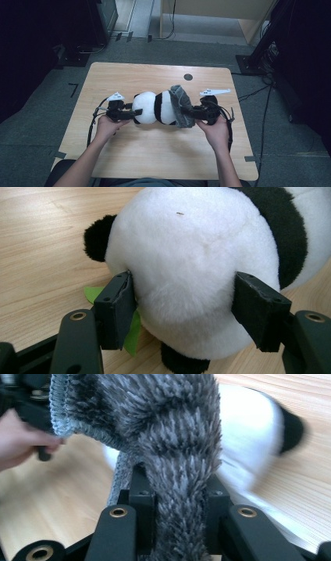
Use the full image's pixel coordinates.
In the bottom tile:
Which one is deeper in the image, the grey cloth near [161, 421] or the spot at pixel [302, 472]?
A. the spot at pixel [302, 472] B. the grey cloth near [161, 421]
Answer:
A
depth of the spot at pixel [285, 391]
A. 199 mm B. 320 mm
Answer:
B
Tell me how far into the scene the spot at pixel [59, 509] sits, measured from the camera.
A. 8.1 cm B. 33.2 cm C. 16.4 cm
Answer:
B
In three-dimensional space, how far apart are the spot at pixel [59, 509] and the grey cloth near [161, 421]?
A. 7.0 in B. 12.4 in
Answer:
B
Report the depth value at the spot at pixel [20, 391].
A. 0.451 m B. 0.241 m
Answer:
B
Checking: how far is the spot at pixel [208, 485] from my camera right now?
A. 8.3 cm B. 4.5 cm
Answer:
A
